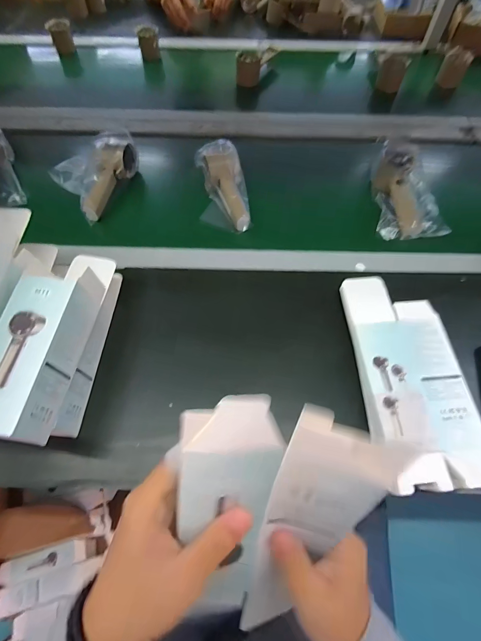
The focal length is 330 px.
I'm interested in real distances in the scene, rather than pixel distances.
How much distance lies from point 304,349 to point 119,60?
1.017 metres

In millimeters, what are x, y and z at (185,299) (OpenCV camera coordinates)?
(-80, -31, 474)

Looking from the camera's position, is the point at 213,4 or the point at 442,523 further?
the point at 442,523

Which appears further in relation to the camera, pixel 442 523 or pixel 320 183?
pixel 442 523

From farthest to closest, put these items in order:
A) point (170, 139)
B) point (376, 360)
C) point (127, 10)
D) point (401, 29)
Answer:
1. point (127, 10)
2. point (401, 29)
3. point (170, 139)
4. point (376, 360)

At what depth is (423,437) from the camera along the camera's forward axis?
367 millimetres

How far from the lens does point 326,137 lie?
76.2cm

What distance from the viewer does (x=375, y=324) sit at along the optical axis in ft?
1.402

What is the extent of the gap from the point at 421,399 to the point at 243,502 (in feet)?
0.925

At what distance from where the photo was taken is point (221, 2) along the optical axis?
3.060ft

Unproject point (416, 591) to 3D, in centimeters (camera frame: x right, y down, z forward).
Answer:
(89.5, 137.9, 165.7)

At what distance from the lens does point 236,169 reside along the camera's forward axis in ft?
1.846

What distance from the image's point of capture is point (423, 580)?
161.3 cm

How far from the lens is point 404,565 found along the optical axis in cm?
168.4

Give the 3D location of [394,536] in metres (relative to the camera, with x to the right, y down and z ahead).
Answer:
(0.771, 1.085, 1.634)

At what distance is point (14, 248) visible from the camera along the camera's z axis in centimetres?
36.6

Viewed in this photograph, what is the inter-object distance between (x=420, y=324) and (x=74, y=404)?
43.7cm

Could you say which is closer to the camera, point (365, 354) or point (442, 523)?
point (365, 354)

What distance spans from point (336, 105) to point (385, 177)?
2.022 ft

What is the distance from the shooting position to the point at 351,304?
44.4cm

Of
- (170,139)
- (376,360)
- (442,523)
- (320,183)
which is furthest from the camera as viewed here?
(442,523)

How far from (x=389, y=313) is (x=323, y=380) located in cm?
12.6

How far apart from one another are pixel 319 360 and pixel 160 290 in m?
0.248
